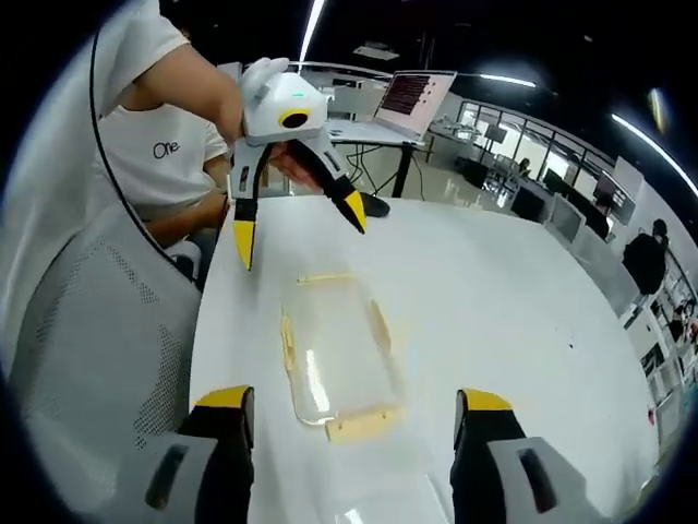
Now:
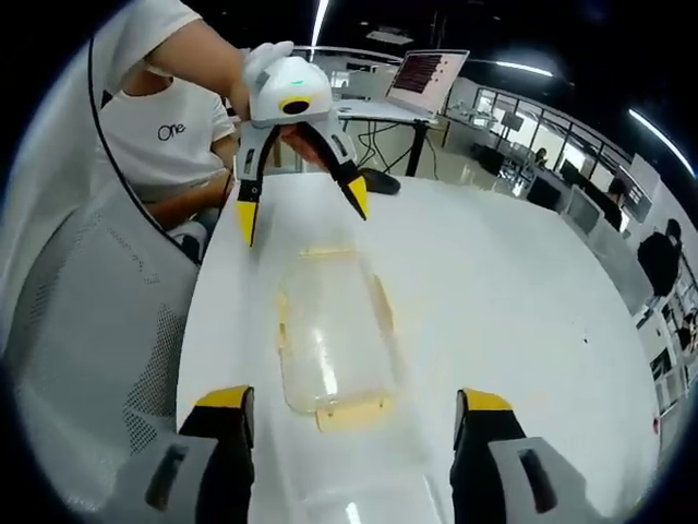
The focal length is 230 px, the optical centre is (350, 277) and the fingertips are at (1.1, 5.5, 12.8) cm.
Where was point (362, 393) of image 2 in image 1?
[366, 406]
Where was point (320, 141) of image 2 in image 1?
[312, 158]
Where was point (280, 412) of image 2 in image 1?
[292, 427]
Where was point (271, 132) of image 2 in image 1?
[264, 151]
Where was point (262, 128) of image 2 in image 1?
[256, 146]
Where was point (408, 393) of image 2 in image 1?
[409, 405]
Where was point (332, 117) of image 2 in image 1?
[323, 134]
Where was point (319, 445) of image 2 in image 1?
[329, 455]
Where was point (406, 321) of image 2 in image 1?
[402, 341]
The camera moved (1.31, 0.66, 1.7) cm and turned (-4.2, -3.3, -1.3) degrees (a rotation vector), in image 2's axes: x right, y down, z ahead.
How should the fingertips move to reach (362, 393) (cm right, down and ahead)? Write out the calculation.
Match in image 1: (366, 406)
Lens distortion: large, but it has little effect on this depth
Corrected for the turn = (366, 406) rotated by (4.2, 3.3, 1.3) degrees = (376, 386)
Shift in x = 376 − 362 = 14 px
Pixels from centre = 376 − 350 = 26 px
Depth = (focal length × move right − pixels from centre × move ahead) ÷ shift = (230 × 1.31 − 26 × 1.7) ÷ 14 = (301.3 − 44.2) ÷ 14 = 257.1 ÷ 14 = 18.4 cm
Right of the camera ≈ 1.1 cm
Down from the camera ≈ 10.2 cm
From the fingertips = (right, down, depth) − fingertips = (1.1, 10.2, 18.4) − (1.1, 5.5, 12.8) = (0.0, 4.7, 5.6) cm
Between the fingers? no
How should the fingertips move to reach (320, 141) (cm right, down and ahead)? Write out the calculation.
Match in image 1: (312, 158)
Lens distortion: too large to triangulate
Depth by eye ≈ 21.6 cm
Right of the camera ≈ -3.2 cm
Down from the camera ≈ -14.7 cm
From the fingertips = (right, down, depth) − fingertips = (-3.2, -14.7, 21.6) − (1.1, 5.5, 12.8) = (-4.3, -20.2, 8.8) cm
Between the fingers? no
